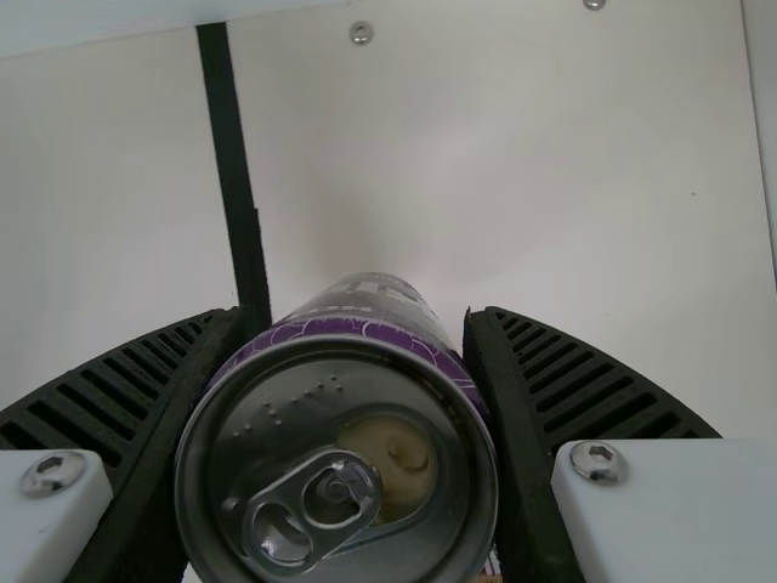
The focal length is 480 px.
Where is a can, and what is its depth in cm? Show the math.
Position in the image: (335, 460)
Endpoints: (186, 428), (485, 428)
Size in pixels = 485 − 186 = 299 px
Real size ≈ 5.0 cm
Depth = focal length × real size / size in pixels = 480 × 5.0 / 299 = 8.0 cm
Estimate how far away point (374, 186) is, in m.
0.280
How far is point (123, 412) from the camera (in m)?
0.079
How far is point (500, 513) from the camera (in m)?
0.079
